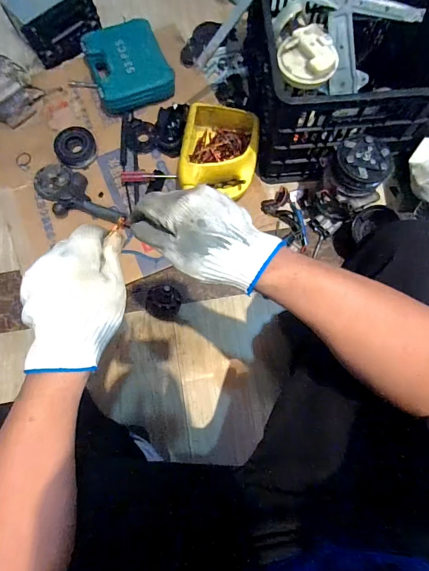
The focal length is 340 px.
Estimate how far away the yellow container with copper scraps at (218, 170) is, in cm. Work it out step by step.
Edges: (245, 110), (226, 196)
Physical span ≈ 21.2 cm
Span in pixels = √((245 − 226)² + (196 − 110)²) = 88 px
Depth = focal length × physical span ÷ span in pixels = 340 × 21.2 ÷ 88 = 81.9 cm
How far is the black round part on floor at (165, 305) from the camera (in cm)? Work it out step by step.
Edges: (145, 303), (181, 302)
Physical span ≈ 8.2 cm
Span in pixels = √((181 − 145)² + (303 − 302)²) = 36 px
Depth = focal length × physical span ÷ span in pixels = 340 × 8.2 ÷ 36 = 77.4 cm
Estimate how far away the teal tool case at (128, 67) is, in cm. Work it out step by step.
Edges: (116, 24), (144, 107)
Physical span ≈ 23.9 cm
Span in pixels = √((144 − 116)² + (107 − 24)²) = 88 px
Depth = focal length × physical span ÷ span in pixels = 340 × 23.9 ÷ 88 = 92.3 cm
